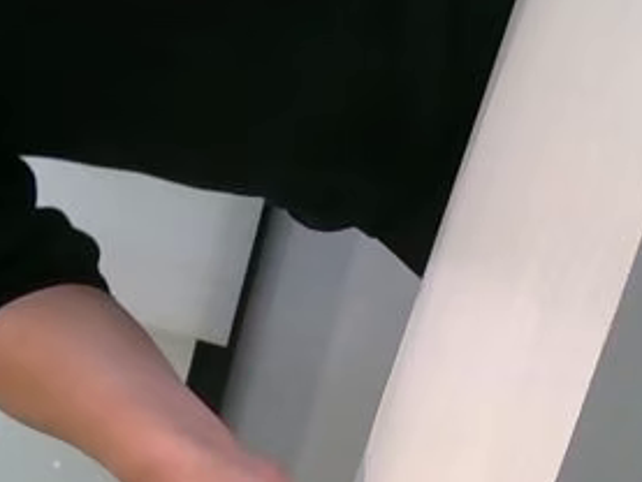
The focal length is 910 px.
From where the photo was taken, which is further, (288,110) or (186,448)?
(288,110)

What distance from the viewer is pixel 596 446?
15.1 centimetres

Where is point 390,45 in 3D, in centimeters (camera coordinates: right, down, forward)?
(4.1, -11.1, 53.6)

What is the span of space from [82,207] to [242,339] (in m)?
0.269

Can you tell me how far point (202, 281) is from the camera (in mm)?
1259

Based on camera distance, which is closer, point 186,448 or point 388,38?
point 186,448

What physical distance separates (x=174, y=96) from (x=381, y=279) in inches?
28.93

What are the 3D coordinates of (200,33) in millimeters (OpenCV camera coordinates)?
(-63, -111, 521)

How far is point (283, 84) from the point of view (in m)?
0.541

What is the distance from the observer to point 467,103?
554 millimetres

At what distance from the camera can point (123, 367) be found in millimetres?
500

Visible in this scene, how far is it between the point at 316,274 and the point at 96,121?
2.337 ft

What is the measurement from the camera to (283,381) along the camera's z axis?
127.7 centimetres

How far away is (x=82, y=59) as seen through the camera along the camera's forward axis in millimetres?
531

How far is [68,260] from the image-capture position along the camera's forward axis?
1.864 feet

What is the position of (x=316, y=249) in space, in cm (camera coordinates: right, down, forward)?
(-0.3, 1.3, 125.4)

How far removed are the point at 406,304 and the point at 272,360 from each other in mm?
202

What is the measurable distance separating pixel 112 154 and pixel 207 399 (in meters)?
0.732

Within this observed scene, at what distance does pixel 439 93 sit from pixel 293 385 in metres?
0.790

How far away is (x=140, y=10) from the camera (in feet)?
1.682
